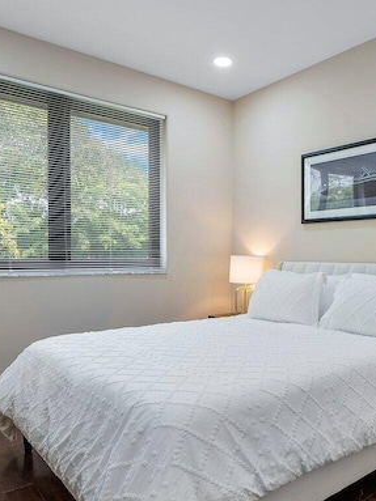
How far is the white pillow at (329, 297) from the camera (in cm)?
304.7
